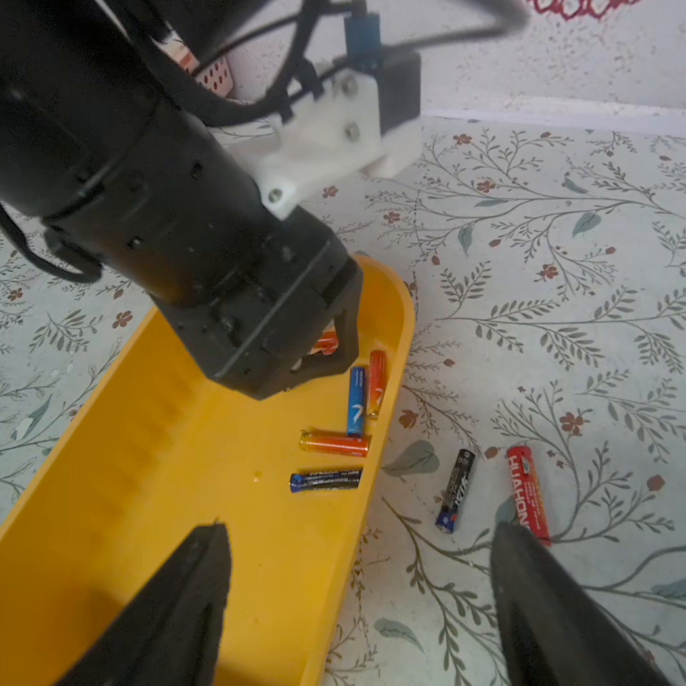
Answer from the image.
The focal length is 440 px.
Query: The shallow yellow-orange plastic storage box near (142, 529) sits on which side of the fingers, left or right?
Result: left
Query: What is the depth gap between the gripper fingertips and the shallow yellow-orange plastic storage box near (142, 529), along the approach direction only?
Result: 11.3cm
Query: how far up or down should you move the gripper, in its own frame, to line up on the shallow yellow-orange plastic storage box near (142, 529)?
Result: down by 14.0cm
